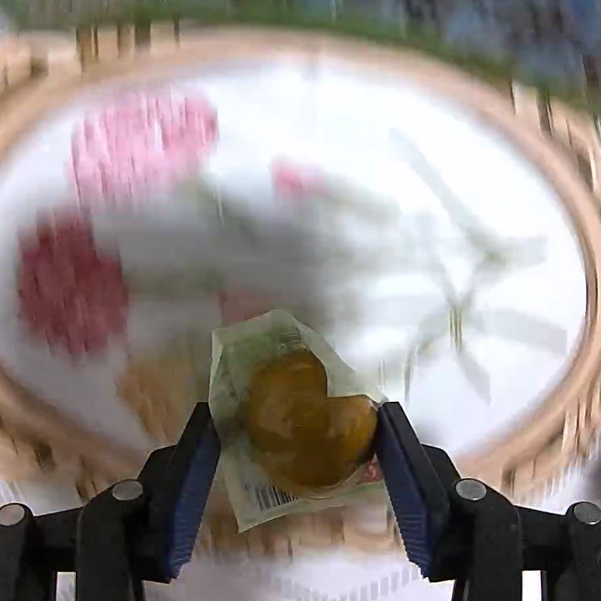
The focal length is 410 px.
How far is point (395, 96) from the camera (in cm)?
9.9
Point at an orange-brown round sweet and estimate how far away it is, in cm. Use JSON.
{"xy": [309, 440], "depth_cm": 9.3}
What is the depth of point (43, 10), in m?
0.081
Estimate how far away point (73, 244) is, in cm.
9.5
